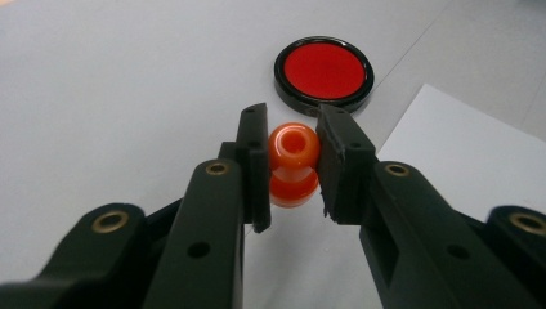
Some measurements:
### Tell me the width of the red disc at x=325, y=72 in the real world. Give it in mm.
55 mm

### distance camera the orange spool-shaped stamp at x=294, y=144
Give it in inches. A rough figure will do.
4 in

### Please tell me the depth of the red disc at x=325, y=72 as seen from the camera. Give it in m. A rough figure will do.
0.19 m

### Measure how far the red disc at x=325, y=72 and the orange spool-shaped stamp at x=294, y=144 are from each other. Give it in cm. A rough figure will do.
10 cm

